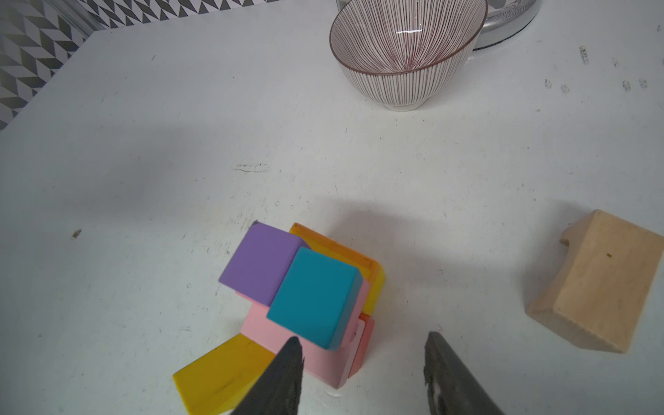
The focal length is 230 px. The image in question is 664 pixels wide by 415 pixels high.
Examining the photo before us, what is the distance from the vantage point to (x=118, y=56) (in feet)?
1.31

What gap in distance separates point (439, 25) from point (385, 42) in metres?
0.05

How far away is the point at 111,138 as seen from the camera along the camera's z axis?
30.1 centimetres

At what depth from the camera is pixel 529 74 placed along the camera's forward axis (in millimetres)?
204

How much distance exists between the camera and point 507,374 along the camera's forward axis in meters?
0.13

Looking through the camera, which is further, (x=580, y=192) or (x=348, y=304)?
(x=580, y=192)

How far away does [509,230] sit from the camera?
0.511 feet

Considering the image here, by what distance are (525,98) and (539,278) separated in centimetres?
14.3

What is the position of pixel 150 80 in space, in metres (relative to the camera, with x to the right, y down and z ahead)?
(-0.304, -0.192, 0.340)

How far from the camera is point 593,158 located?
0.16 meters

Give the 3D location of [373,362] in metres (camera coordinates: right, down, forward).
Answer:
(0.010, 0.082, 0.142)

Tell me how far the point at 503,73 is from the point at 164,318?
34.9 cm

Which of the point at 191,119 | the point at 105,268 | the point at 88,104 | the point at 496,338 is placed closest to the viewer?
the point at 496,338

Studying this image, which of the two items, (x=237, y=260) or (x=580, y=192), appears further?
(x=580, y=192)

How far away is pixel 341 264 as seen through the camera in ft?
0.31

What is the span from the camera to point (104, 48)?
42.4cm

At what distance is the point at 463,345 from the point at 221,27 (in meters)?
0.50
